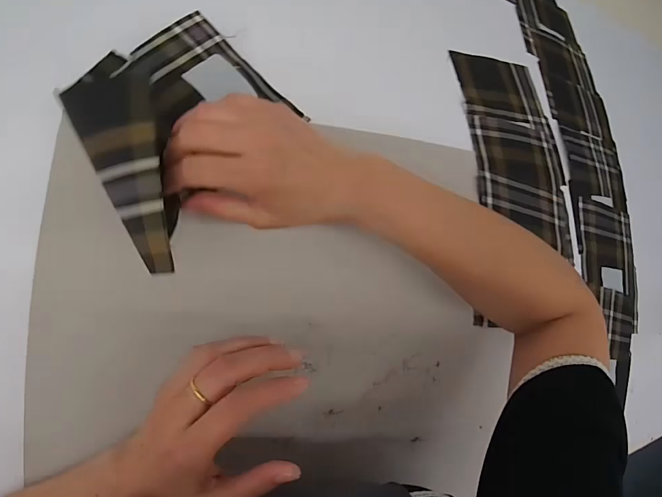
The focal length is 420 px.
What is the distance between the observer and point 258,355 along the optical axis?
22.8 cm

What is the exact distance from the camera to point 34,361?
26.7cm

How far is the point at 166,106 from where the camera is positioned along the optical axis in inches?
11.65

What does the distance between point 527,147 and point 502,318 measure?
24.8 centimetres

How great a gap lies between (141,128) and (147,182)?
0.036m

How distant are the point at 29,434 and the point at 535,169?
1.940ft

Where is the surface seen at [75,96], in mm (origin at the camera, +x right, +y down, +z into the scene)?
(-173, -111, 240)

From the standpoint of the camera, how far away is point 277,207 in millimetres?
272

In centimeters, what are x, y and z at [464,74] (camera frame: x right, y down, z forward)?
(17.0, -20.2, 45.6)

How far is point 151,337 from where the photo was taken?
293 millimetres

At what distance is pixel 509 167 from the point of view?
1.452 ft

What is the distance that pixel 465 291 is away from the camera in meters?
0.316

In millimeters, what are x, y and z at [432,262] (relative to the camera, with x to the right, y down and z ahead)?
(76, 10, 306)

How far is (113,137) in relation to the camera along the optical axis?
0.236 meters

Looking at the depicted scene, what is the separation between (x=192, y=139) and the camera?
24.6 cm
